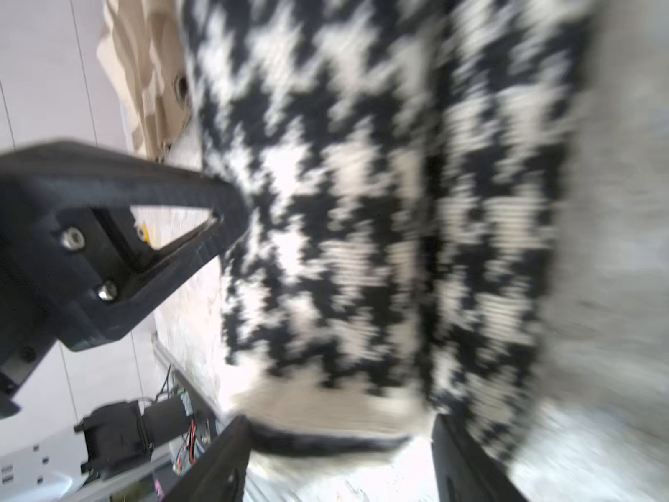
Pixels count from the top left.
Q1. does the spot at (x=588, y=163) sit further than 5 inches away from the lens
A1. no

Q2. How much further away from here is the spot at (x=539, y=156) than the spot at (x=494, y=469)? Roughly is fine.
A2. roughly 1 inch

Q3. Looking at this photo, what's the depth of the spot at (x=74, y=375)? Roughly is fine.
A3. roughly 25 inches

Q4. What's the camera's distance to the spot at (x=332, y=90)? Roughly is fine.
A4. roughly 4 inches

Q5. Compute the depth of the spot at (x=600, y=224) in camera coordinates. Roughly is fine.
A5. roughly 3 inches

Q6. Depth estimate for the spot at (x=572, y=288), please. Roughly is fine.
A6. roughly 4 inches

